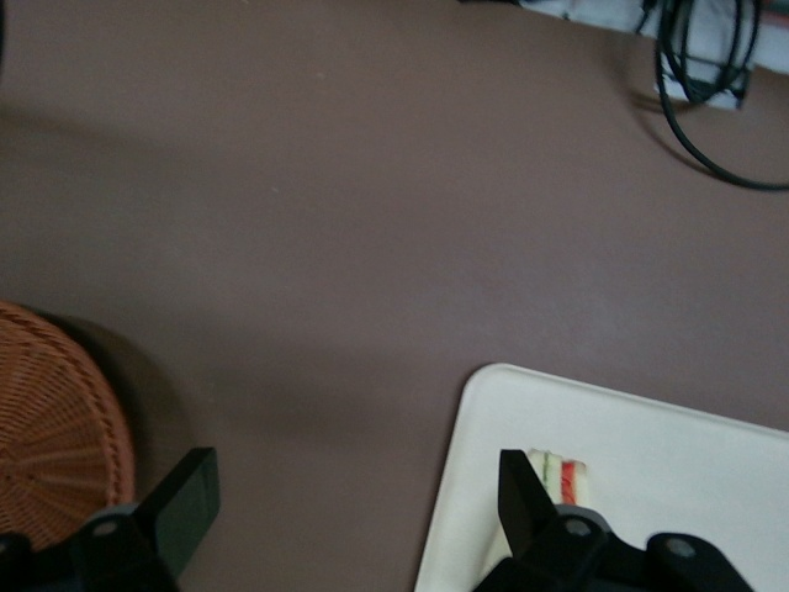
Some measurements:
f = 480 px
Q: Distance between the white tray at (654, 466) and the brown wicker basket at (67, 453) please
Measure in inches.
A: 19.9 in
